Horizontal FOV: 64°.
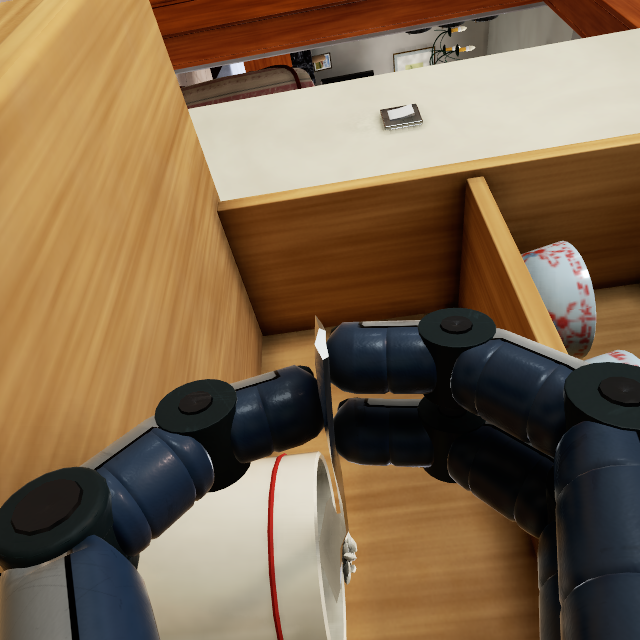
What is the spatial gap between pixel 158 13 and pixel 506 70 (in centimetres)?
149.8

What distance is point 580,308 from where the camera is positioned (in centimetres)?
52.4

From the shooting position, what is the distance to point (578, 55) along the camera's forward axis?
1252 mm

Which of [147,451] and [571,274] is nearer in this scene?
[147,451]

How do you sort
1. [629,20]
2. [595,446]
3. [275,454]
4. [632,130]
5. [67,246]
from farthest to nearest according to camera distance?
[629,20]
[632,130]
[275,454]
[67,246]
[595,446]

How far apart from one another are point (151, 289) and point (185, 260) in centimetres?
9.2

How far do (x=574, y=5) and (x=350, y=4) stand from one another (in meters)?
0.848

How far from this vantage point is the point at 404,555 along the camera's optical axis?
1.763 ft

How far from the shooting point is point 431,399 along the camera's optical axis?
9.5cm

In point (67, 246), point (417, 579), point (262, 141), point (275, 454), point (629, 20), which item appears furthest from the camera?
point (629, 20)

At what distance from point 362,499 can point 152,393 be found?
1.043 feet

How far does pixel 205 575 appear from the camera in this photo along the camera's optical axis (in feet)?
0.634

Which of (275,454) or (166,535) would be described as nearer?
(166,535)

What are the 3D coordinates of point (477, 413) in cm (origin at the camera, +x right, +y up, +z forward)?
(2.7, -1.6, 8.8)

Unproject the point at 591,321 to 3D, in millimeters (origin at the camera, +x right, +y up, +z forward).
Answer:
(277, -2, 525)

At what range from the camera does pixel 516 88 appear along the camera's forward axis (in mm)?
1192

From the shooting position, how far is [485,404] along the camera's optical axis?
8.3 centimetres

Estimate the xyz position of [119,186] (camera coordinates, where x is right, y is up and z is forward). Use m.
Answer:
(-0.137, 0.091, 0.352)

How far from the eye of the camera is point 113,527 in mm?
79

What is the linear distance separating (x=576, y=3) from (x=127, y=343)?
2190mm

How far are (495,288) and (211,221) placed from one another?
315 mm

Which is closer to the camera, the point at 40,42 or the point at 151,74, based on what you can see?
the point at 40,42

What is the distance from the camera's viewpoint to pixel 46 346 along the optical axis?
247 mm
